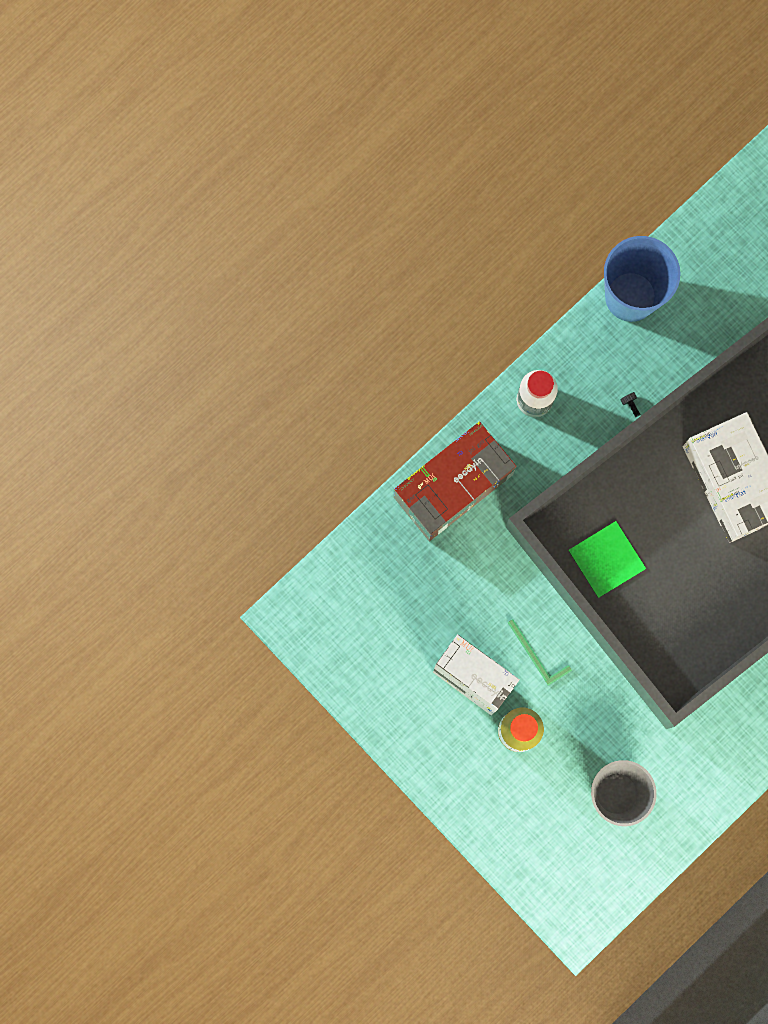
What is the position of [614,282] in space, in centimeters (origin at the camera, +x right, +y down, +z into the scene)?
(27.5, -27.3, 256.4)

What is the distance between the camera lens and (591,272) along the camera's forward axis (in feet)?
11.34

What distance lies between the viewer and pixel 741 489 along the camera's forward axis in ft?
8.10

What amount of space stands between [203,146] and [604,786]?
145.9 centimetres

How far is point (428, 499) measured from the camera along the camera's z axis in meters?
2.46

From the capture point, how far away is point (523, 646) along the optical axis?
250.4cm

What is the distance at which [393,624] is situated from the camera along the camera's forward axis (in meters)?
2.51

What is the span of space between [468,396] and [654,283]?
901 mm

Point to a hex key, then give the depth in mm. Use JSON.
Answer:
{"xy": [535, 658], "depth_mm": 2500}

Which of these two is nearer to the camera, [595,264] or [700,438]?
[700,438]

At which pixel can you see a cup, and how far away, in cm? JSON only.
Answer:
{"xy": [623, 793], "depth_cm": 248.1}

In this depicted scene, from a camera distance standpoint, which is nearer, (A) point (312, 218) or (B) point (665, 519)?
(B) point (665, 519)

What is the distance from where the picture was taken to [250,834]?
3334 mm

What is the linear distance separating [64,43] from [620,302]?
4.669 feet

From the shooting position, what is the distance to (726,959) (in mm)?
2984

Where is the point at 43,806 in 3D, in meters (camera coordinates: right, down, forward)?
(-0.528, 0.457, 3.340)

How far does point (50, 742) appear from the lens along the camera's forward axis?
11.003 ft

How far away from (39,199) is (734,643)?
4.972 feet
